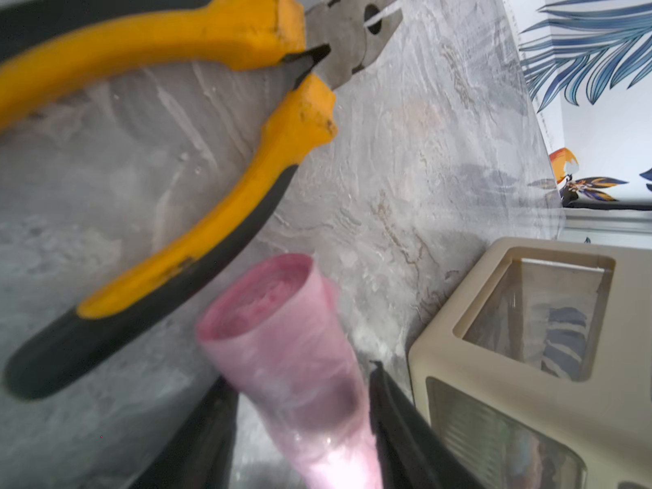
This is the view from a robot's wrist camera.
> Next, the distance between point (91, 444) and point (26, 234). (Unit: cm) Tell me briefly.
approx 5 centimetres
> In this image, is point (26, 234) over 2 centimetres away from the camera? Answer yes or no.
yes
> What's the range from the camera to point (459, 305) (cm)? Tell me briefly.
19 centimetres or so.
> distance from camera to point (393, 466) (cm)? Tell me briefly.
Point (393, 466) sits about 9 centimetres away.
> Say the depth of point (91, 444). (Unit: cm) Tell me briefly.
It's 7 centimetres away.
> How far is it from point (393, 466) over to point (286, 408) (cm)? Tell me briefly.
I'd say 4 centimetres.
